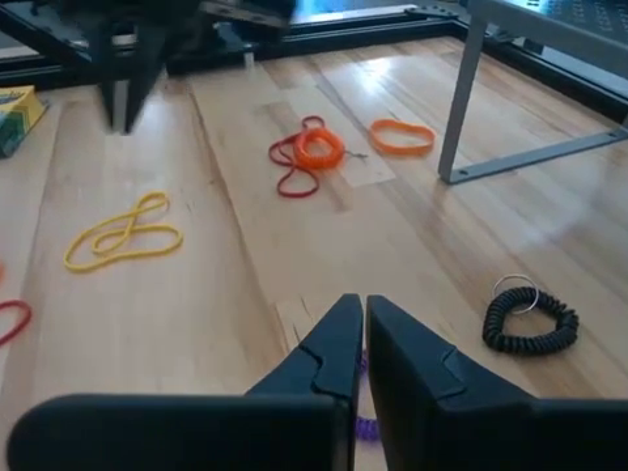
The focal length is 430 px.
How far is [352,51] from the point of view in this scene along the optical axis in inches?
22.83

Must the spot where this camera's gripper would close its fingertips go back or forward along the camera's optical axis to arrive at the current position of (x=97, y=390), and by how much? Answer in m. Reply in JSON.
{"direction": "forward", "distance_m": 0.105}

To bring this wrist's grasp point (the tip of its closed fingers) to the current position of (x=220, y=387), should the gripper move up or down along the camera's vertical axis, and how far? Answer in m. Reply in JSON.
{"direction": "down", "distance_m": 0.057}

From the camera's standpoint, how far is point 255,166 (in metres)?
0.364

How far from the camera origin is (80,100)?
1.566ft

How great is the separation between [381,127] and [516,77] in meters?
0.217

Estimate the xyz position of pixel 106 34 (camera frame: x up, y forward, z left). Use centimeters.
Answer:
(10.2, 21.8, 10.5)

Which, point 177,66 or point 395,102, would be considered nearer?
point 395,102

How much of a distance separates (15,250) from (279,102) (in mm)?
282

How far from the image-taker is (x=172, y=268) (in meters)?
0.275

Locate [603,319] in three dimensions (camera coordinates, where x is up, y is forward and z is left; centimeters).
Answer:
(-4.8, 23.4, -16.6)

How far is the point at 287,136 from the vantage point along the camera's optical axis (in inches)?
15.86

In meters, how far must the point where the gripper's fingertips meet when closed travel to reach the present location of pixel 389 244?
0.183

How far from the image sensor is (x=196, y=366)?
0.221 meters

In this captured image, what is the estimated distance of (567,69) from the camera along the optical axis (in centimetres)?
46.3

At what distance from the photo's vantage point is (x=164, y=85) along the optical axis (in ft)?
1.644

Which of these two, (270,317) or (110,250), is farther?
(110,250)

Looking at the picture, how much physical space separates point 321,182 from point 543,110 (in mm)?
267

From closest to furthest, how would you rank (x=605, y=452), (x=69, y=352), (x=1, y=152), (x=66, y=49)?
1. (x=605, y=452)
2. (x=69, y=352)
3. (x=1, y=152)
4. (x=66, y=49)

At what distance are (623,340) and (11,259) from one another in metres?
0.378

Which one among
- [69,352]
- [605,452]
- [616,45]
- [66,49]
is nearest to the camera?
[605,452]

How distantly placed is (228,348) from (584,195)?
289 millimetres

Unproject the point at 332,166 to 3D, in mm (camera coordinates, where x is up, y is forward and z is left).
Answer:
(58, 360, -17)

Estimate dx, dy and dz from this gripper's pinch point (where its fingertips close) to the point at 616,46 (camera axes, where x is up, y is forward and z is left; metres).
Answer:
(0.103, 0.073, -0.120)

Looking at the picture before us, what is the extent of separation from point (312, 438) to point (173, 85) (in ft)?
1.739

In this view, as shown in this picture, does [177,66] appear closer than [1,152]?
No

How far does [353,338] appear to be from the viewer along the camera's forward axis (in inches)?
3.04
